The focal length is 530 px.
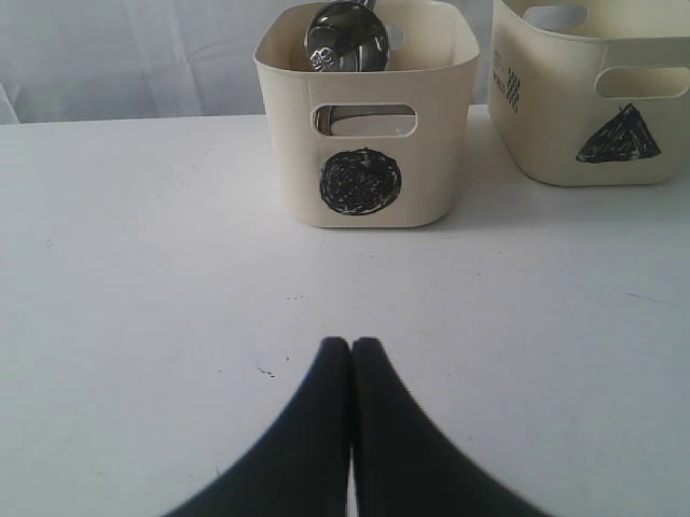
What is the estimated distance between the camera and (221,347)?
1.182ft

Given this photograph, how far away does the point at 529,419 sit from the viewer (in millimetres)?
304

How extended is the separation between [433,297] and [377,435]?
12.64 inches

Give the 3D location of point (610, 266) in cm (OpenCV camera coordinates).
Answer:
(20.7, 2.5, 41.6)

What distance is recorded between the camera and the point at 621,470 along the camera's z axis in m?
0.276

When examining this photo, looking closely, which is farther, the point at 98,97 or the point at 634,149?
the point at 98,97

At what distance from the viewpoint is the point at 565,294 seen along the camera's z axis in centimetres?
39.0

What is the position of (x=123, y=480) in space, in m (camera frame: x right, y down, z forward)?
(-0.117, 0.131, 0.284)

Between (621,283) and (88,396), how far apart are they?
14.79 inches

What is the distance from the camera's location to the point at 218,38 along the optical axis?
720mm

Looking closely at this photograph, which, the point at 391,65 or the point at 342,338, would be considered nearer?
the point at 342,338

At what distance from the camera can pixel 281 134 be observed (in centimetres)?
42.0

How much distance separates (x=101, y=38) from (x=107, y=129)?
0.137 m

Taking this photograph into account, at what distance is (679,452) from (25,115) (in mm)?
864

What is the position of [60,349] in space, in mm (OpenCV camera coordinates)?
(-193, 79, 366)

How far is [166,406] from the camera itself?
322 mm

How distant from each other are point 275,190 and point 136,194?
0.466 ft

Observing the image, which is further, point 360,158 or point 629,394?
point 360,158

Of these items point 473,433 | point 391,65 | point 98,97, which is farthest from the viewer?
point 98,97

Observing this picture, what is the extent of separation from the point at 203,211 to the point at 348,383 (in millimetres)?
439

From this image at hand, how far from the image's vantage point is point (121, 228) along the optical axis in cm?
49.1

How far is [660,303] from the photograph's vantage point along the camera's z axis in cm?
37.9

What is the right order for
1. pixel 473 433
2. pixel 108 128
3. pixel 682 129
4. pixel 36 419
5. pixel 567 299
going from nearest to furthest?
1. pixel 473 433
2. pixel 36 419
3. pixel 567 299
4. pixel 682 129
5. pixel 108 128
